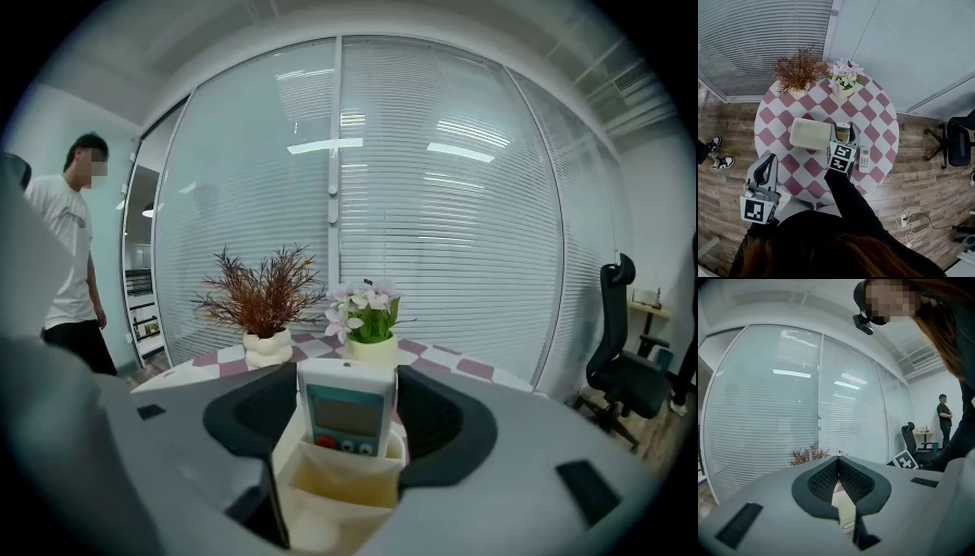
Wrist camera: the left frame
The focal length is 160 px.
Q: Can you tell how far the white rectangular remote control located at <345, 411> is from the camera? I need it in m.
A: approximately 0.080m
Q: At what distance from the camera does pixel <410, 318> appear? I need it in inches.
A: approximately 20.7in
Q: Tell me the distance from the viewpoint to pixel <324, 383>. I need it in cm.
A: approximately 8.1cm
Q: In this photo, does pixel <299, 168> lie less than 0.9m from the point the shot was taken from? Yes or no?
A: yes
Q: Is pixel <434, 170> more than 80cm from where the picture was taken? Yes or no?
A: no
